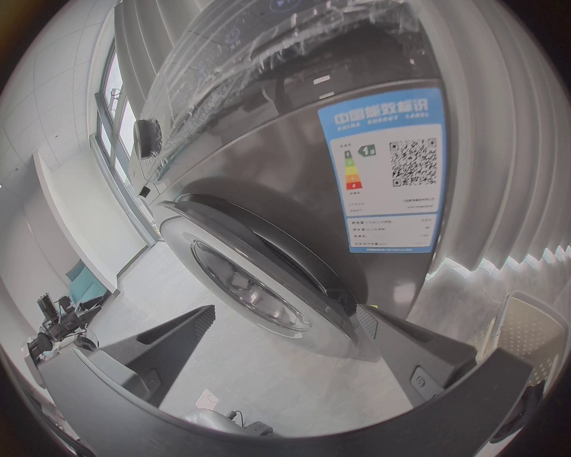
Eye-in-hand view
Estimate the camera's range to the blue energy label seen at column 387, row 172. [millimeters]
75 mm
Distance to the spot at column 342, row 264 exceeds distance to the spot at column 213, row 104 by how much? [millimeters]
54 mm
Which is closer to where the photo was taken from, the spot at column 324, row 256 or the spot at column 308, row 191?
the spot at column 308, row 191
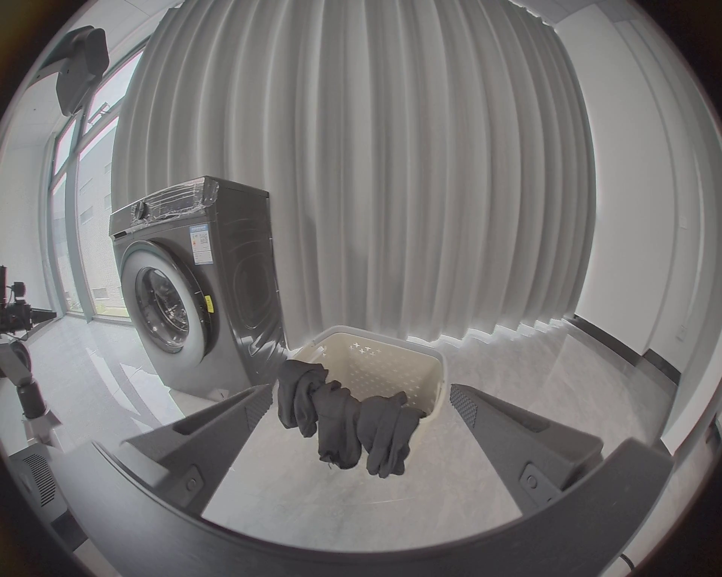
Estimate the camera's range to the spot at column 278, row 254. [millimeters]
850 mm
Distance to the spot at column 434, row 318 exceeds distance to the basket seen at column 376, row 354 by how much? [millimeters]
432 mm
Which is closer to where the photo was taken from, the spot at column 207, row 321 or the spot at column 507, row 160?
the spot at column 207, row 321
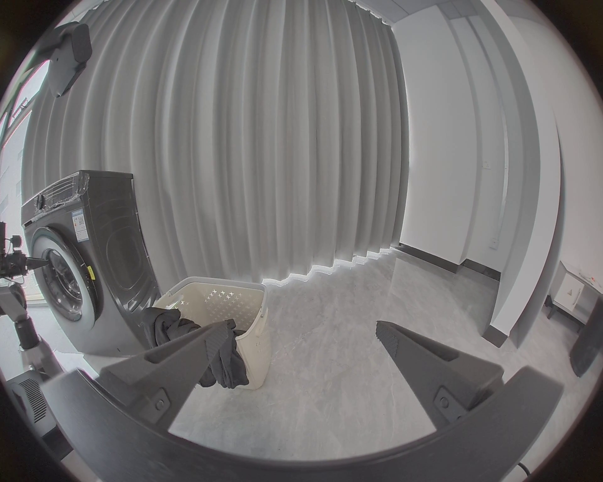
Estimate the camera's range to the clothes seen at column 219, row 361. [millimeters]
317 mm
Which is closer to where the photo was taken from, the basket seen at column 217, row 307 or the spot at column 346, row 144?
the basket seen at column 217, row 307
